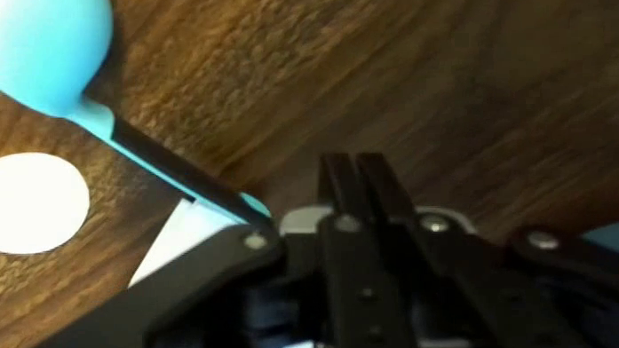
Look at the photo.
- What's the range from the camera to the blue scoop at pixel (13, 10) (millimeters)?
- 153 mm
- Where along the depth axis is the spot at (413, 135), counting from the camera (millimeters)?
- 233 mm
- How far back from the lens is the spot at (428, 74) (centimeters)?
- 22.3 cm
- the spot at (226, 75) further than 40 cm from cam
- no
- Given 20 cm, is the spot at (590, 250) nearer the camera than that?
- yes
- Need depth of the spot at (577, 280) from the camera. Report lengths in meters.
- 0.118 m
